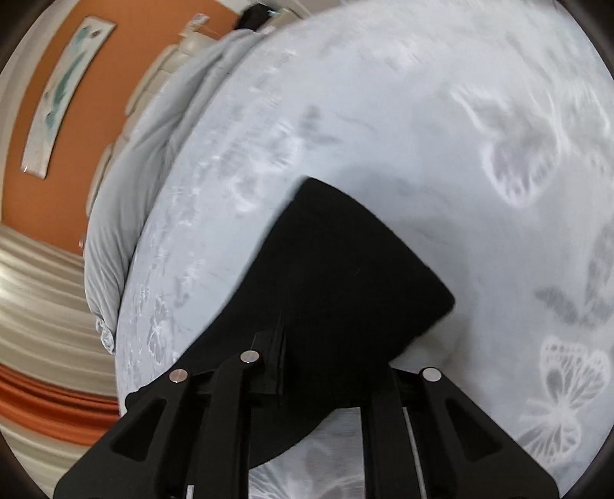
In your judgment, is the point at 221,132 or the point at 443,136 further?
the point at 221,132

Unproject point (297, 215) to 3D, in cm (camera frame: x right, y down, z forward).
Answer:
(-0.5, -2.2, 16.0)

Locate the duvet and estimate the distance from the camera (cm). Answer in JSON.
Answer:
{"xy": [146, 172], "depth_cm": 71.7}

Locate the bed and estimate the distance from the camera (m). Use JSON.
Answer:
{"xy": [422, 114], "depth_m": 0.126}

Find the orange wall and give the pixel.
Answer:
(57,172)

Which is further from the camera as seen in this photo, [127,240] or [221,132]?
[127,240]

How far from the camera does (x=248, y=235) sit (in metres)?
0.215

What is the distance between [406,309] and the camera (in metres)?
0.097

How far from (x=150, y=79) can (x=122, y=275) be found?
1324mm

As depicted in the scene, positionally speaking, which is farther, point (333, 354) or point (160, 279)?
point (160, 279)

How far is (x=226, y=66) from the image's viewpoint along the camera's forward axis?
69.0 centimetres

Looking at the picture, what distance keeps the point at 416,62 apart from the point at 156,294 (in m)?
0.536

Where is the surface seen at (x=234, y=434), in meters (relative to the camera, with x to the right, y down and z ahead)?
(-0.017, 0.043, 0.041)

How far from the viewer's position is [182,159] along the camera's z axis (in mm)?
637

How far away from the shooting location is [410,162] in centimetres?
12.5

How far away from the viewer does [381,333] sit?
0.323 feet

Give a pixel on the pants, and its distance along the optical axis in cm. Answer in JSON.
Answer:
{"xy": [345, 276], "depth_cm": 11.9}

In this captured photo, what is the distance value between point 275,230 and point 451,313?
12.7 cm

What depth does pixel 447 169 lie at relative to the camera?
0.354 feet

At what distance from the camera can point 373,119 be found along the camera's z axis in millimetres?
153

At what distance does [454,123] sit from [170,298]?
0.408 meters
